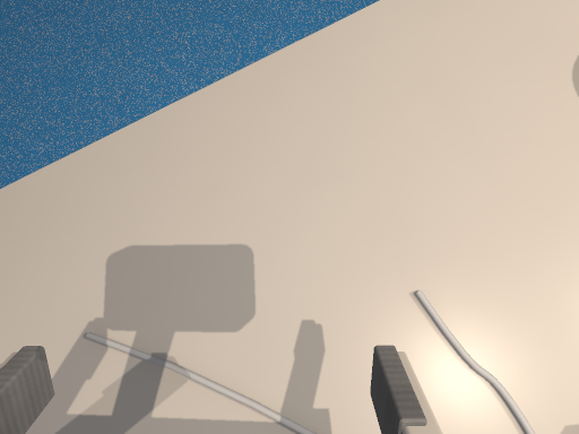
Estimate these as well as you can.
Give me the depth of the spot at x=385, y=192. Measure in centimeters.
Answer:
Approx. 22.5 cm.
Give me the depth of the spot at x=195, y=314. Measure in centimeters.
Answer:
Approx. 22.1 cm.
Give me the depth of the spot at x=544, y=66. Measure in centimeters.
Answer:
Approx. 23.4 cm.
Give me the depth of the spot at x=3, y=242. Measure in centimeters.
Answer:
Approx. 25.5 cm.
Give me the depth of the spot at x=539, y=364. Measure in centimeters.
Answer:
Approx. 18.8 cm.
Give me the depth of the spot at x=382, y=29. Measure in centimeters.
Answer:
Approx. 25.9 cm.
